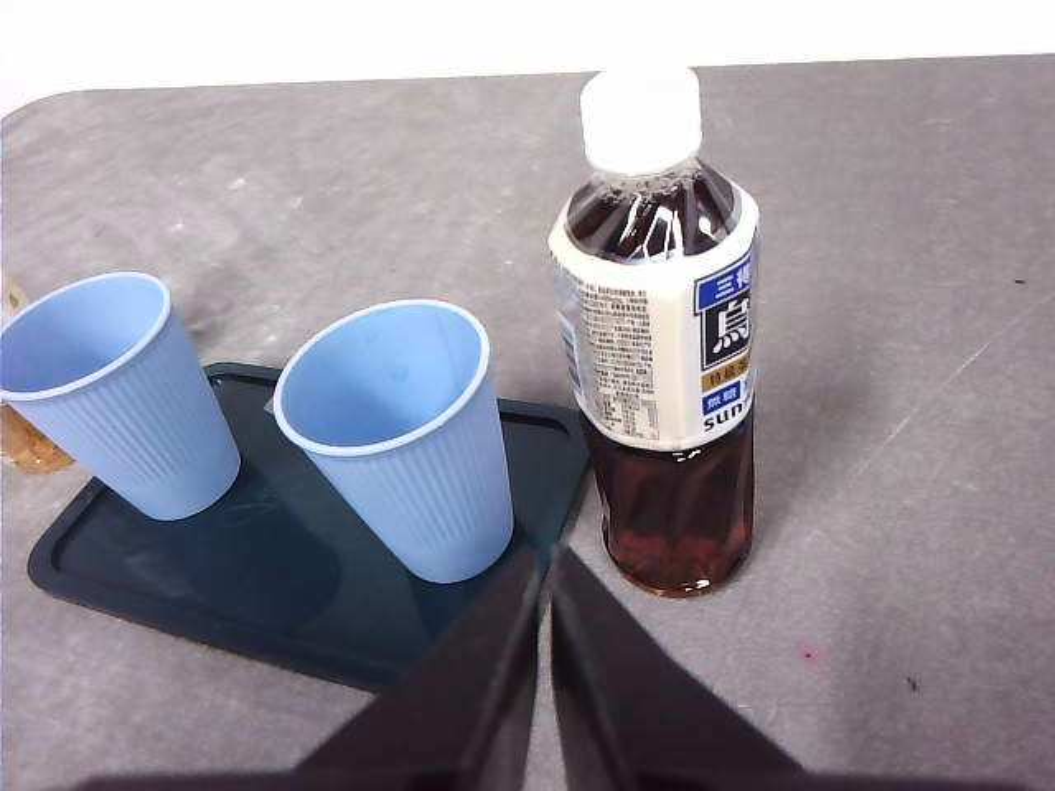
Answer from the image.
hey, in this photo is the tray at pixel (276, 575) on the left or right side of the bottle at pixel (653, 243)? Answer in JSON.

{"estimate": "left"}

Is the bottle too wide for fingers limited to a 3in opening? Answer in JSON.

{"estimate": false}

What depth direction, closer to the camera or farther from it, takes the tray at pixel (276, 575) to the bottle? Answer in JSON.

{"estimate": "closer"}

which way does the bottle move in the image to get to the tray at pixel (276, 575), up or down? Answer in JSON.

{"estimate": "down"}

